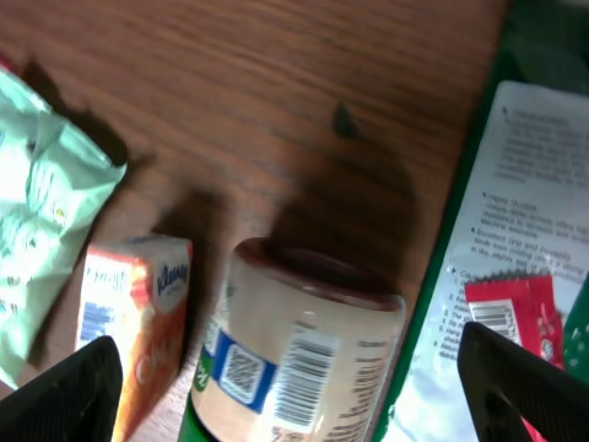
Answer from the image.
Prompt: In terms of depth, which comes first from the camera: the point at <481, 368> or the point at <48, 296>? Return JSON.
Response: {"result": "point at <481, 368>"}

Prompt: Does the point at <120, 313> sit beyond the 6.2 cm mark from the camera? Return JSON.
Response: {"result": true}

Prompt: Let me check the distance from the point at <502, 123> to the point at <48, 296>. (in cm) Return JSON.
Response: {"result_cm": 21.4}

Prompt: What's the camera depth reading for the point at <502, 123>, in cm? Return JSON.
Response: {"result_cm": 16.3}

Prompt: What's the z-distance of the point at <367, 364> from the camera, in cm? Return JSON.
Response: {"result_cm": 12.4}

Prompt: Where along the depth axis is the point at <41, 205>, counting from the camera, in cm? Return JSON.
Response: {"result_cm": 16.8}

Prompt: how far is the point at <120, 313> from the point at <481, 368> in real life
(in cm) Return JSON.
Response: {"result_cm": 11.1}

